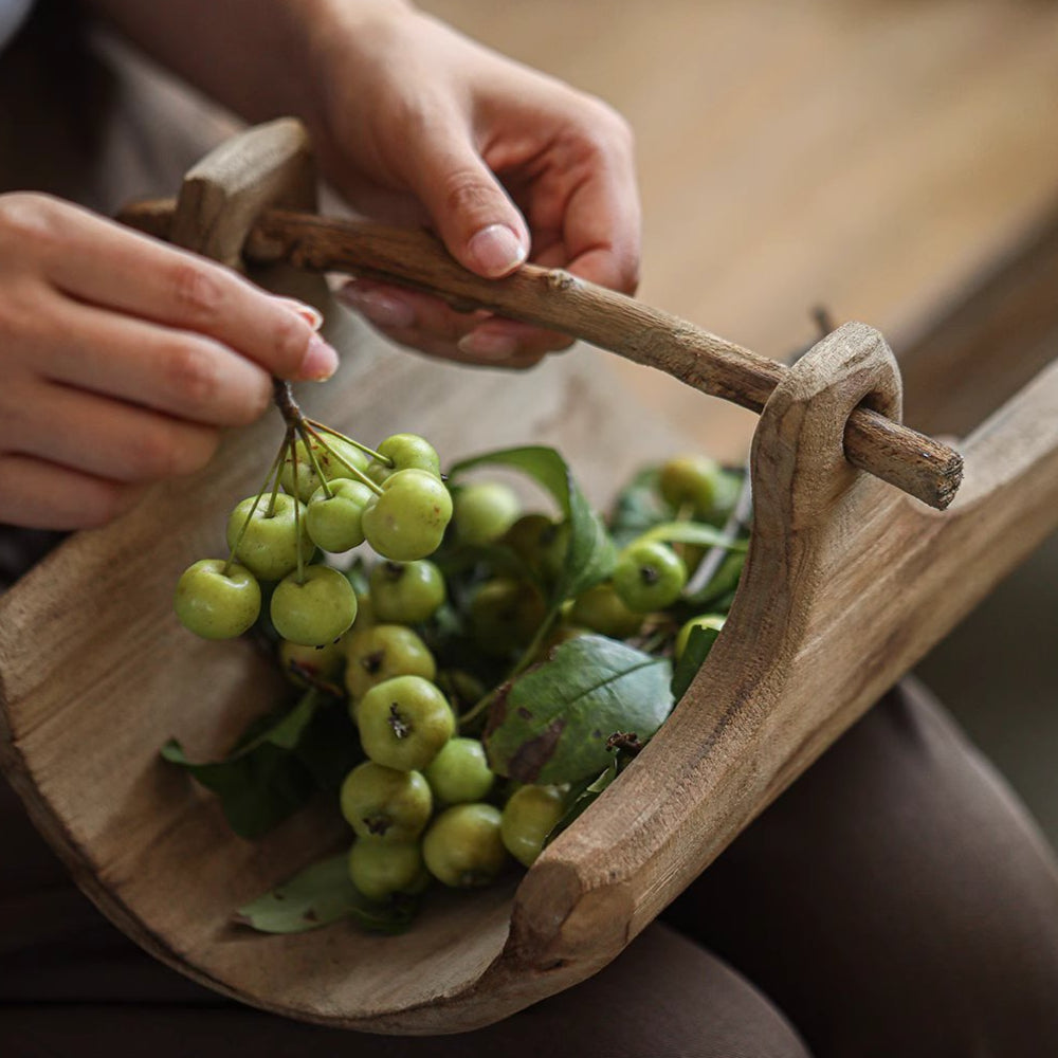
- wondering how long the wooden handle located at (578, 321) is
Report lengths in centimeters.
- 22.6 cm
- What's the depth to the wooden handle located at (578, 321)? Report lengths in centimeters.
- 50.3 cm
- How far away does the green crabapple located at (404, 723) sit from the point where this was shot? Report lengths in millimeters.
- 506 mm
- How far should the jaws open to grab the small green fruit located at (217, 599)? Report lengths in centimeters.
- 2.1 cm
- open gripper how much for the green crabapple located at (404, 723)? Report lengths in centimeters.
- 2.5 cm
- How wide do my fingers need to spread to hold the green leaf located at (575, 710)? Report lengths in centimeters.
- 3.2 cm
